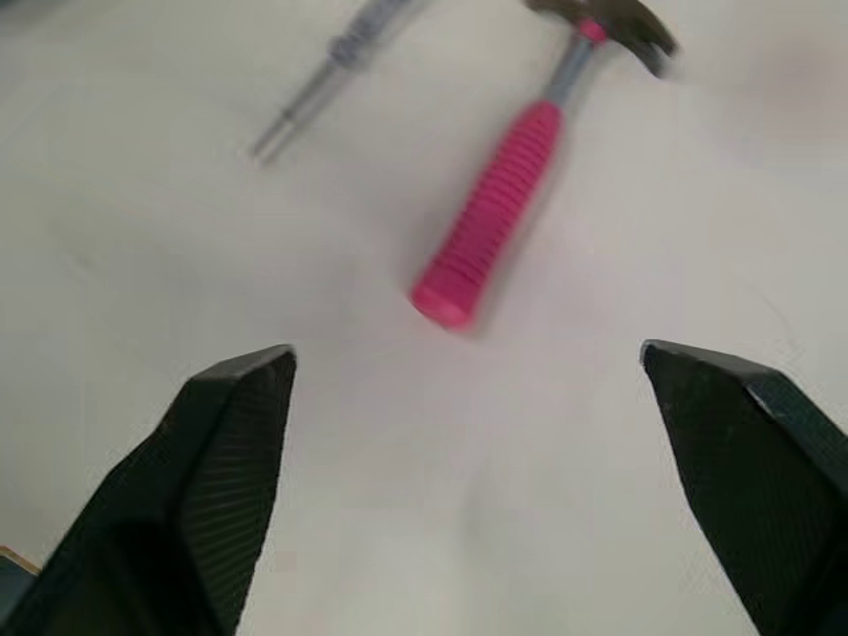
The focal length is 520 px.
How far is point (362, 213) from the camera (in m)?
0.199
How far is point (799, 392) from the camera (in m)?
0.068
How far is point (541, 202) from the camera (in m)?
0.203
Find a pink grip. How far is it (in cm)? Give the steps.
Position in the image: (448, 290)
Endpoints: (471, 198), (517, 226)
Apparent size = √((517 - 471)² + (226 - 198)²) = 54 px
Physical size ≈ 2.0 cm
Depth = focal length · physical size / apparent size = 520 · 2.0 / 54 = 19.3 cm
